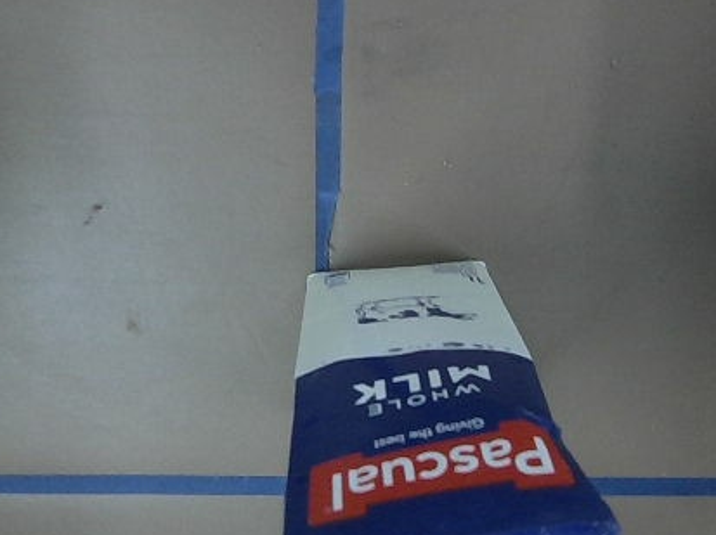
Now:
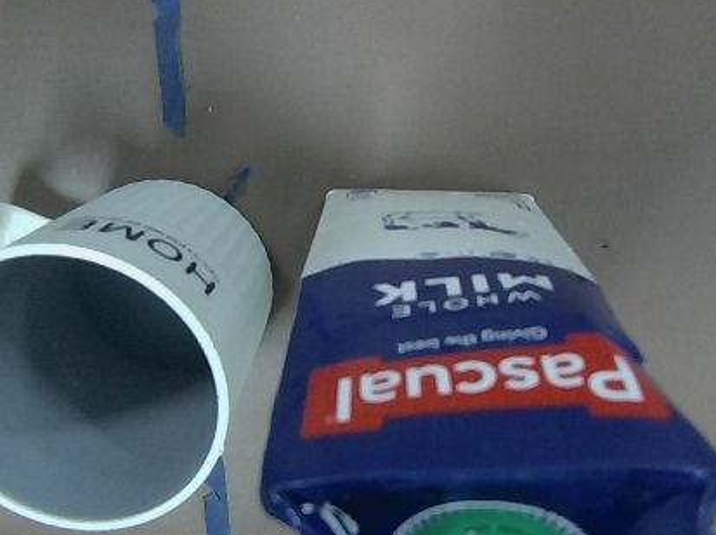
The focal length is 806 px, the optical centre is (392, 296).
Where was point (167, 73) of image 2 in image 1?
out of view
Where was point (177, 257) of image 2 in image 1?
out of view
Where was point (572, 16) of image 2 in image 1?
out of view
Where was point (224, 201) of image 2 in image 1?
out of view
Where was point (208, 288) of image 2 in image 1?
out of view
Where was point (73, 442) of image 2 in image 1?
out of view
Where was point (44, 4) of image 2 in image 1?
out of view
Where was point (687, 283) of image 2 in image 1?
[178, 243]
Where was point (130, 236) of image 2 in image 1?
out of view
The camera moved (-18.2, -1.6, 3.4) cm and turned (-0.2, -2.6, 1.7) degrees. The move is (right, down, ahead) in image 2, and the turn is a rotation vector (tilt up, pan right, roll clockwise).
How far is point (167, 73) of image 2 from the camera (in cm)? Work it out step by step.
Match in image 1: out of view, so can't triangulate
Depth ≈ 27.5 cm
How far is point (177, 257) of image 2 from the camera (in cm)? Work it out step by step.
Match in image 1: out of view, so can't triangulate
Depth ≈ 21.9 cm
